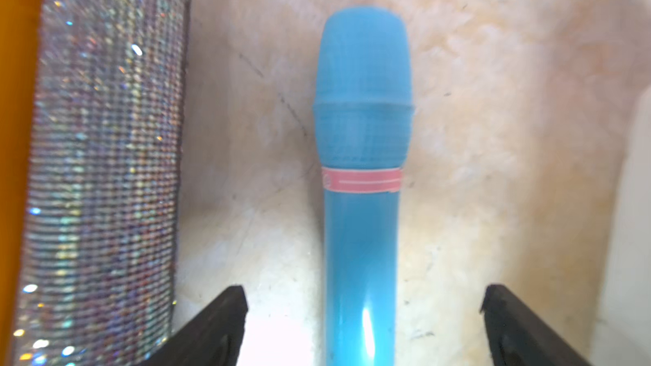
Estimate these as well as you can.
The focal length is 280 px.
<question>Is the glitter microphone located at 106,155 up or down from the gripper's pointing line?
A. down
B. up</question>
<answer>B</answer>
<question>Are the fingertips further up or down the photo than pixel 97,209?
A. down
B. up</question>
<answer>A</answer>
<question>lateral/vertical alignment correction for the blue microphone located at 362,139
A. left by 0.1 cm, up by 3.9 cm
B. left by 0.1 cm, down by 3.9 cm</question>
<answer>A</answer>
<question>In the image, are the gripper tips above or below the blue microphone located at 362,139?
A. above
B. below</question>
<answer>B</answer>
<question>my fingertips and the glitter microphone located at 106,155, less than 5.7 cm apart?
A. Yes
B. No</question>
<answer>B</answer>
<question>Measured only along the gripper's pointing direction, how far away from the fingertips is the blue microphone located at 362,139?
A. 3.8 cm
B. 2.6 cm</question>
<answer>A</answer>
